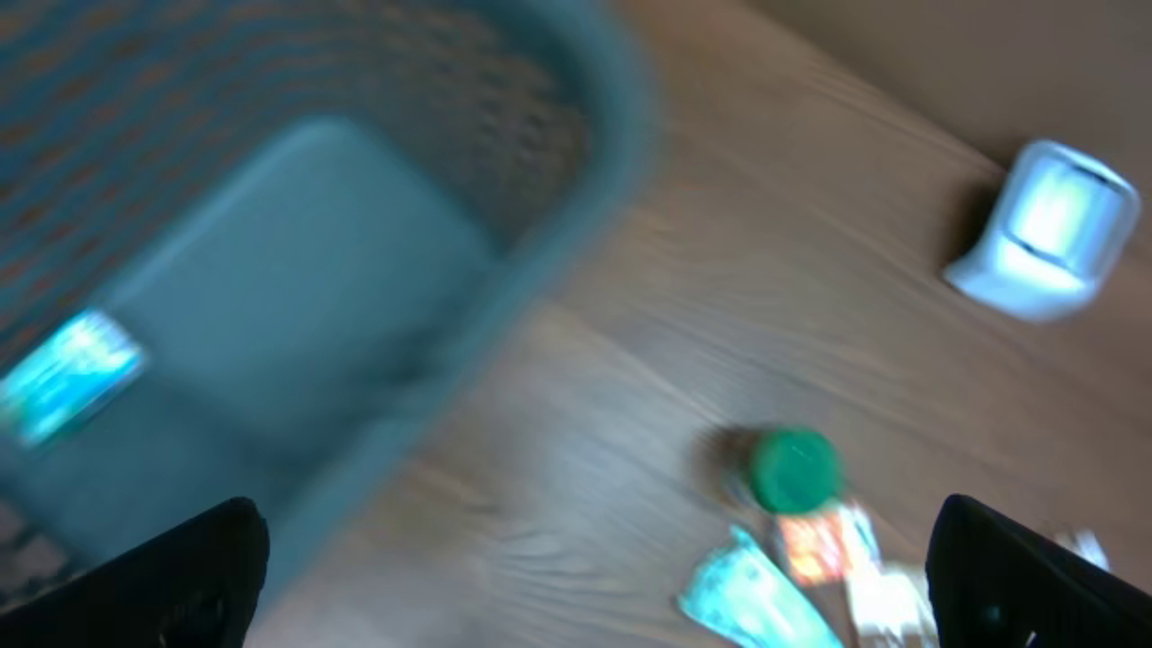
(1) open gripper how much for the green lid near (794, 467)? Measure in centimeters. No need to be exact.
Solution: 7 centimeters
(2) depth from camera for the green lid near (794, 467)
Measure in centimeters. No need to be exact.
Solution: 42 centimeters
